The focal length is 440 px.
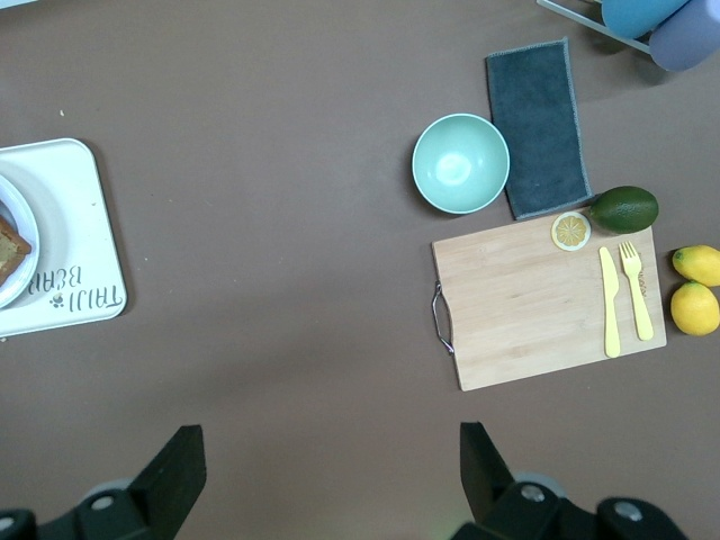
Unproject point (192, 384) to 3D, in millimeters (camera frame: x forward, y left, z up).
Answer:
(665, 260, -173)

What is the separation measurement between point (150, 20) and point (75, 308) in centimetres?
42.9

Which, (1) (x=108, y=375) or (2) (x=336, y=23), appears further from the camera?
(1) (x=108, y=375)

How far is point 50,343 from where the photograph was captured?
65.1 centimetres

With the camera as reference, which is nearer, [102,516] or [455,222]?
[102,516]

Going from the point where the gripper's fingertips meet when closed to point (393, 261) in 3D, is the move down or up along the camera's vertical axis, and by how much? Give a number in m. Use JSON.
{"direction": "up", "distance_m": 0.075}

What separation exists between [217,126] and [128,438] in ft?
1.62

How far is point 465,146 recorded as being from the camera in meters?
0.62

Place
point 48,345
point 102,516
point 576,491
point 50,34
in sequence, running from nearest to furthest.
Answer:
point 102,516 → point 50,34 → point 48,345 → point 576,491

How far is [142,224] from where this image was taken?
2.083ft

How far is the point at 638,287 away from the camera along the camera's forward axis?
65.5cm

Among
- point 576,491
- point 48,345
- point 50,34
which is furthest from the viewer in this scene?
point 576,491

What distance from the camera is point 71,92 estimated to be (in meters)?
0.61

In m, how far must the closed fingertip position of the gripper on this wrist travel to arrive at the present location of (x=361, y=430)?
0.55

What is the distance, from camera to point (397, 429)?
26.85 inches

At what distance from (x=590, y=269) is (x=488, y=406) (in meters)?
0.26

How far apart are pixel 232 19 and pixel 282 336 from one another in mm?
460

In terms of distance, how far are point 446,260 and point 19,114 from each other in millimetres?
645

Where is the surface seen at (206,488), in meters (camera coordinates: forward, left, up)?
(0.684, 0.247, -0.344)

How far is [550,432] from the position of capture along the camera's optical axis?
0.69m

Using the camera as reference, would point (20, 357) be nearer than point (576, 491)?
Yes

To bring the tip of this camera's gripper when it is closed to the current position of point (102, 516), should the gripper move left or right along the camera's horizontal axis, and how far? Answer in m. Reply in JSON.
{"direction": "left", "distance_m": 0.048}

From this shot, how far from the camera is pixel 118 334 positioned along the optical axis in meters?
0.65

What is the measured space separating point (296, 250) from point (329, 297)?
0.09 metres

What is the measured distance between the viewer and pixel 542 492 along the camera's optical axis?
10.3 cm

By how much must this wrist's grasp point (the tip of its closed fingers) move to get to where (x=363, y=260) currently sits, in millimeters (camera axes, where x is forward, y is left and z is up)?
(487, -13, 76)

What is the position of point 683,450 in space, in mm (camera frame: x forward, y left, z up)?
(700, -521, -291)
